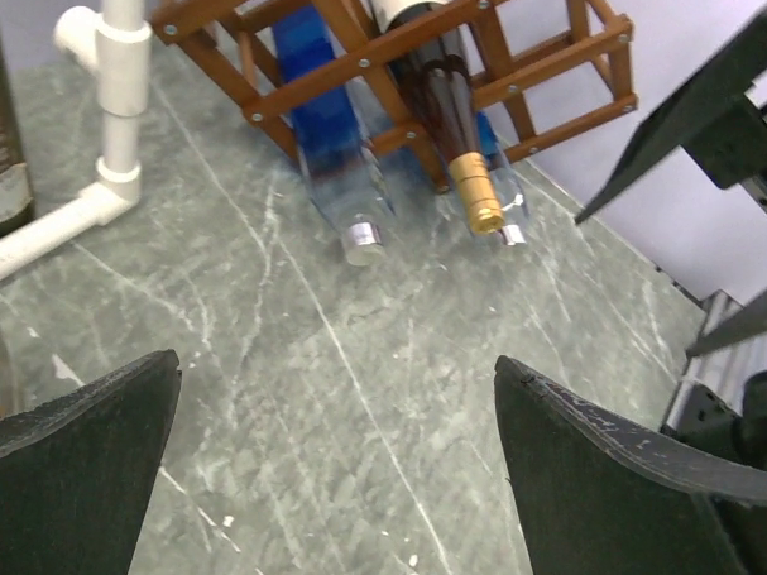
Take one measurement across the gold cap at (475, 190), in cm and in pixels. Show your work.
Real span ~ 6.9 cm
Edge pixels: (462, 154), (490, 232)
Span in the image = sqrt((490 - 462)**2 + (232 - 154)**2) = 83 px
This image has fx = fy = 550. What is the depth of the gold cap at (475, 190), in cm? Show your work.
Depth = focal length * real span / span in the image = 550 * 6.9 / 83 = 45.7 cm
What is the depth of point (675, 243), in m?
0.734
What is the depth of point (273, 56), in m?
0.565
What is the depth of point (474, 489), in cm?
45.9
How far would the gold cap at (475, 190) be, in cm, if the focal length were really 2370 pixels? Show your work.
Depth = focal length * real span / span in the image = 2370 * 6.9 / 83 = 197.0 cm
